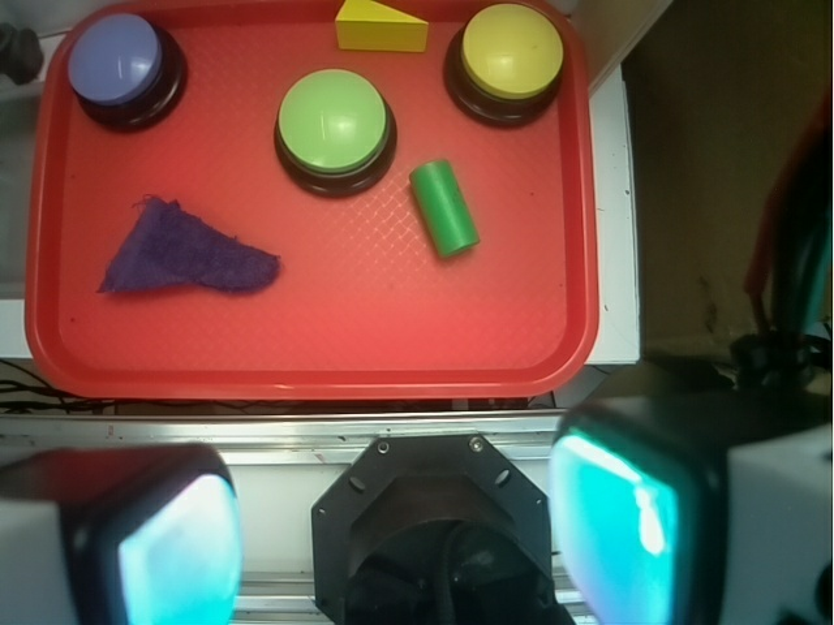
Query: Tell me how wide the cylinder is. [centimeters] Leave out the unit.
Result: 2.9
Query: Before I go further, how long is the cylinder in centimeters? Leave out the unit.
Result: 6.2
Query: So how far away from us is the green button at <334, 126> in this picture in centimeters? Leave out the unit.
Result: 27.5
